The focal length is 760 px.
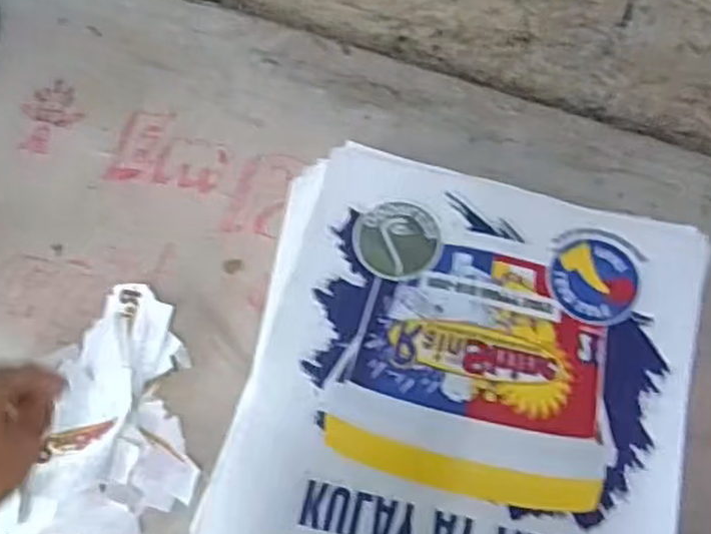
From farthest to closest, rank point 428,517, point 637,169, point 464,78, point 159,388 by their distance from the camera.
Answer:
1. point 464,78
2. point 637,169
3. point 159,388
4. point 428,517

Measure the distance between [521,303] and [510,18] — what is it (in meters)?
0.28

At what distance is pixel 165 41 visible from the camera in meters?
0.80

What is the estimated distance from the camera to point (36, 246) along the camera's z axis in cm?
70.3

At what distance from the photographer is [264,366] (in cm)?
60.4

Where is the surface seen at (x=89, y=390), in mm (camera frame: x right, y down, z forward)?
(-222, 104, 628)

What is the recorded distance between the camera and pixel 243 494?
56.6 centimetres

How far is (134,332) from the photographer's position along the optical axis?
65.1 cm

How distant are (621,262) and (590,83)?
21.1 cm

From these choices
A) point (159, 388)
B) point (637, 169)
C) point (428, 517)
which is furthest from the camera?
point (637, 169)

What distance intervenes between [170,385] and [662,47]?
1.728ft

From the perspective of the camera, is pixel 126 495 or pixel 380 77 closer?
pixel 126 495

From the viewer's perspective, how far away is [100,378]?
24.94 inches

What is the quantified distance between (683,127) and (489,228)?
25.7 centimetres

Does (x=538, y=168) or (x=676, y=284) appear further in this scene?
(x=538, y=168)

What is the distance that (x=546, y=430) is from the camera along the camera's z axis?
596mm

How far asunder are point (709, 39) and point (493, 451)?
40.2 centimetres

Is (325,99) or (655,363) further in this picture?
(325,99)

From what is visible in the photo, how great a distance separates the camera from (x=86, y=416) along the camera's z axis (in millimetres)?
618

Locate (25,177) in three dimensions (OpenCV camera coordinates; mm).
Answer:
(-316, -84, 730)

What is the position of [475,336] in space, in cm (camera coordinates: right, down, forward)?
(9.8, 5.7, 62.4)

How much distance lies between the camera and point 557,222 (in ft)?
2.21

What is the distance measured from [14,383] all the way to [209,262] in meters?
0.24
